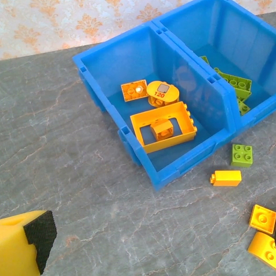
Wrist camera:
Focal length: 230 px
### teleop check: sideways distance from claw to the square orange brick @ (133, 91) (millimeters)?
62 millimeters left

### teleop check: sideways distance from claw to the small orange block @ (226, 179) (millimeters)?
91 millimeters right

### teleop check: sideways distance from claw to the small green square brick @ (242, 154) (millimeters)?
125 millimeters right

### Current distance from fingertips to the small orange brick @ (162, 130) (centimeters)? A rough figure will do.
29 centimeters

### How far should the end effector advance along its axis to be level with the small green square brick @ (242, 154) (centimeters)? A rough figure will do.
25 centimeters

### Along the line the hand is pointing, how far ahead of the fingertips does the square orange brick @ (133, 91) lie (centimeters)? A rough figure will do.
36 centimeters

